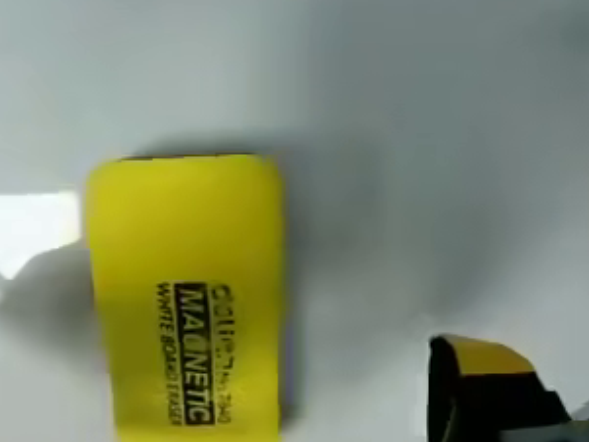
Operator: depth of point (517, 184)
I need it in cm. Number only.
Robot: 15.2
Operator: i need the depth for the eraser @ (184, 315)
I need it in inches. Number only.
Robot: 4.0
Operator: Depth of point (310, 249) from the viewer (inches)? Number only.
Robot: 5.3
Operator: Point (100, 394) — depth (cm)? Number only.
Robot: 12.7
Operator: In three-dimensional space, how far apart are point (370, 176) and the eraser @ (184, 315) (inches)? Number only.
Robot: 2.9
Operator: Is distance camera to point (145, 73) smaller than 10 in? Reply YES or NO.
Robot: YES
